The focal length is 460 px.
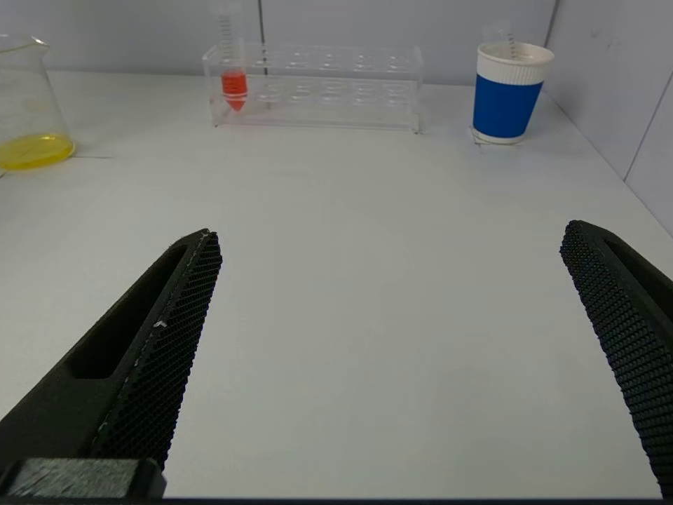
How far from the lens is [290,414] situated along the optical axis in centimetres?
23.7

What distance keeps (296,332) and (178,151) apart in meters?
0.285

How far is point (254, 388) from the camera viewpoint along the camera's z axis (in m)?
0.251

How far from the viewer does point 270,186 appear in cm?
42.3

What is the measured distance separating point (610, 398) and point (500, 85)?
0.328m

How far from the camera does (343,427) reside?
0.759 ft

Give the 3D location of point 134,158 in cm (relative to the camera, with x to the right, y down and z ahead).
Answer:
(-20.1, -9.3, 46.5)

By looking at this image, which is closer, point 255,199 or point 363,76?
point 255,199

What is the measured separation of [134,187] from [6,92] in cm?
13.4

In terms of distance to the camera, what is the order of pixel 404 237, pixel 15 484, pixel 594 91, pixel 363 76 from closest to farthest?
pixel 15 484, pixel 404 237, pixel 594 91, pixel 363 76

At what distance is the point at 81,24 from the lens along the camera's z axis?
0.652 meters

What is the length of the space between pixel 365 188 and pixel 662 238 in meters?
0.254

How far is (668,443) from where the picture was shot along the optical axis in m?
0.078

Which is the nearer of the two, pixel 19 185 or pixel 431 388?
pixel 431 388

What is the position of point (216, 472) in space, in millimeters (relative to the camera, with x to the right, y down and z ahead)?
(-56, 103, 214)

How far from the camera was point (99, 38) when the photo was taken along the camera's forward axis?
66.3 centimetres

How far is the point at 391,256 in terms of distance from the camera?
1.124 feet

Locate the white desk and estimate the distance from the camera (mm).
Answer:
(353, 281), 320 mm
